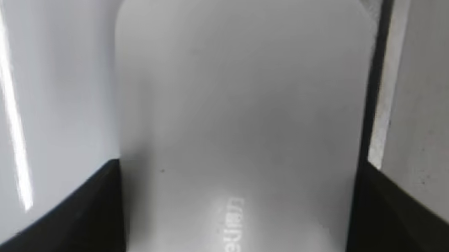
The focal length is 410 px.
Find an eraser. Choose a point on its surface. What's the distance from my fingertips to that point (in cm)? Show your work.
Where the fingertips would meet: pixel (233, 184), depth: about 12.1 cm
Eraser: pixel (236, 78), depth: about 9.8 cm
Ahead = object depth - fingertip depth = 9.8 - 12.1 = -2.3 cm
Right of the fingertips: about 0.1 cm
Down from the fingertips: about -3.0 cm
Straight-line distance = sqrt(ahead^2 + right^2 + down^2) = sqrt((-2.3)^2 + 0.1^2 + (-3.0)^2) = 3.8 cm
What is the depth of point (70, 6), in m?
0.139
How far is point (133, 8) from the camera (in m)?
0.096
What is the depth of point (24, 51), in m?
0.146
